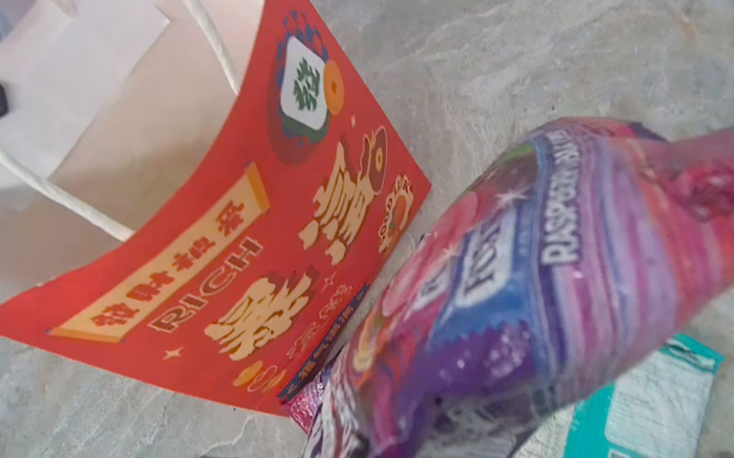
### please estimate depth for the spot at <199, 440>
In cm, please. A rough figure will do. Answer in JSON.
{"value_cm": 46}

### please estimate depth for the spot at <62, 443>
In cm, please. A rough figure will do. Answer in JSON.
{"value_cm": 51}

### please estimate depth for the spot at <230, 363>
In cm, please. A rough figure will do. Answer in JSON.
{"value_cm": 32}

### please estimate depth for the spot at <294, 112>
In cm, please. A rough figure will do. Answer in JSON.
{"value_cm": 25}

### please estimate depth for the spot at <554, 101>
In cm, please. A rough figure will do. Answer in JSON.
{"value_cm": 45}

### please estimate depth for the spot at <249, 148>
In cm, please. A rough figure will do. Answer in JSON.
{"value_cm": 23}

